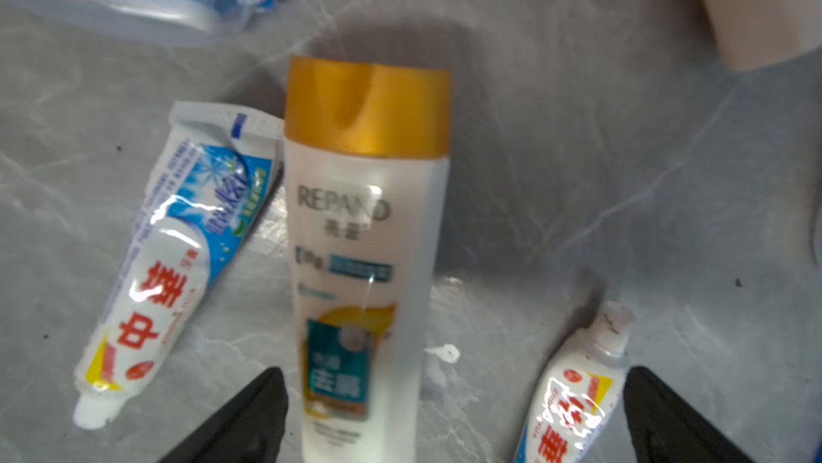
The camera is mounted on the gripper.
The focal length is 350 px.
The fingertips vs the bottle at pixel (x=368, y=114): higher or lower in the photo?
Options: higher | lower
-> lower
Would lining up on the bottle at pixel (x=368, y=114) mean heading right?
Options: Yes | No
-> No
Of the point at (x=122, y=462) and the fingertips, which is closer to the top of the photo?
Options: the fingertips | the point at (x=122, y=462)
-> the fingertips
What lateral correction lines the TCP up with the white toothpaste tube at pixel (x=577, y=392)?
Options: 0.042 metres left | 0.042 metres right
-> 0.042 metres right
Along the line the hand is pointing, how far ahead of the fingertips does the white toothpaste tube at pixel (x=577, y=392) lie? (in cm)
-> 1.7 centimetres
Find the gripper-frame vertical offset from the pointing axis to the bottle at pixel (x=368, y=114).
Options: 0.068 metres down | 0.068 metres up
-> 0.068 metres up
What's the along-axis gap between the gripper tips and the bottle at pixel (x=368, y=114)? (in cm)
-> 1.0 centimetres
